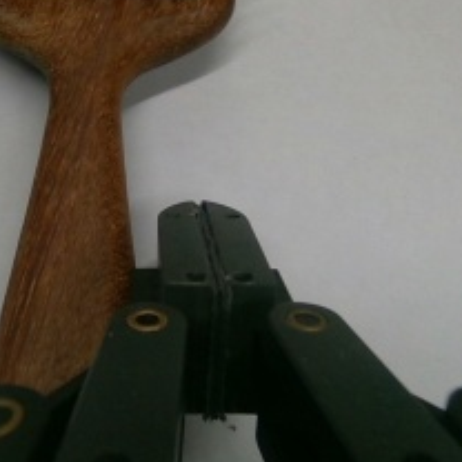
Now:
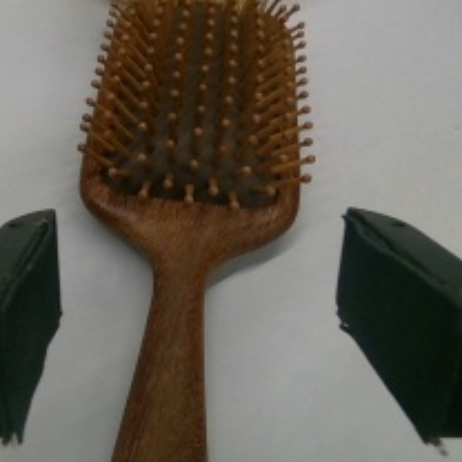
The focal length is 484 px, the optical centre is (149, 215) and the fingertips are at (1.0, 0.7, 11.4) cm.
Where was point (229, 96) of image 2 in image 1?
out of view
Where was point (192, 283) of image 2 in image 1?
[102, 84]
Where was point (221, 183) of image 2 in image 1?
out of view
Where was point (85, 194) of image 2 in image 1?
out of view
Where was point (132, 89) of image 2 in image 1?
out of view
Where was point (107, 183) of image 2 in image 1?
out of view
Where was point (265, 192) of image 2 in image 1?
out of view
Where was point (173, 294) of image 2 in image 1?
[77, 99]
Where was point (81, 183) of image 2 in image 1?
out of view
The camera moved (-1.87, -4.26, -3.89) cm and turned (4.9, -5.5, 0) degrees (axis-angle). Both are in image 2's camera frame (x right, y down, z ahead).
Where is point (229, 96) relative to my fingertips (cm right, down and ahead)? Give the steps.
Same point in image 1: out of view, so can't triangulate
Estimated depth: about 18.8 cm
Right of the camera = (x - centre x) * depth / focal length = (229 - 149) * 18.8 / 484 = 3.1 cm
Down from the camera = (y - centre y) * depth / focal length = (96 - 215) * 18.8 / 484 = -4.6 cm
Offset = (right, down, depth) - fingertips = (3.1, -4.6, 18.8) - (1.0, 0.7, 11.4) = (2.1, -5.3, 7.4) cm
Between the fingers? no
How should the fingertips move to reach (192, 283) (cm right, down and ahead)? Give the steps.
Same point in image 1: (102, 84)
Lens distortion: small
With the camera's turn undone = (102, 84) rotated by (-4.9, 5.5, 0) degrees = (149, 128)
Disparity in y = 128 - 283 = -155 px
Pixels from centre = 128 - 215 = -87 px
Depth = (focal length * move down - pixels from centre * move ahead) / disparity = (484 * (-4.26) - (-87) * (-3.89)) / (-155) = (-2061.84 - 338.43) / (-155) = -2400.27 / (-155) = 15.5 cm
Right of the camera = (x - centre x) * depth / focal length = (192 - 149) * 15.5 / 484 = 1.4 cm
Down from the camera = (y - centre y) * depth / focal length = (283 - 215) * 15.5 / 484 = 2.2 cm
Offset = (right, down, depth) - fingertips = (1.4, 2.2, 15.5) - (1.0, 0.7, 11.4) = (0.4, 1.5, 4.1) cm
Between the fingers? no
